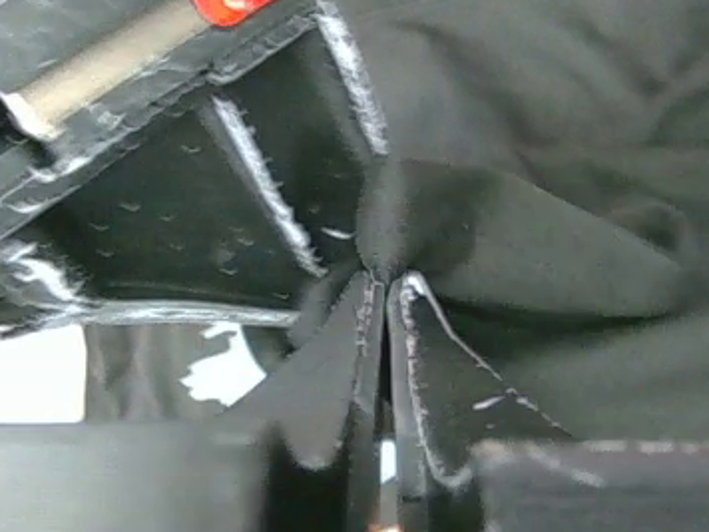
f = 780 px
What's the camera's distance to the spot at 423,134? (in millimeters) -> 288mm.
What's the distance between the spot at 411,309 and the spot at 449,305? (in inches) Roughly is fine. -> 2in.
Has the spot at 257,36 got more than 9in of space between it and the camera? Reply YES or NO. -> NO.
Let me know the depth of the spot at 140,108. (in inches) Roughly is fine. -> 4in.
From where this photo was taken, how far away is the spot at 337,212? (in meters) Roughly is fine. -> 0.15m.
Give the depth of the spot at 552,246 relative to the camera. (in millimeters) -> 175mm.
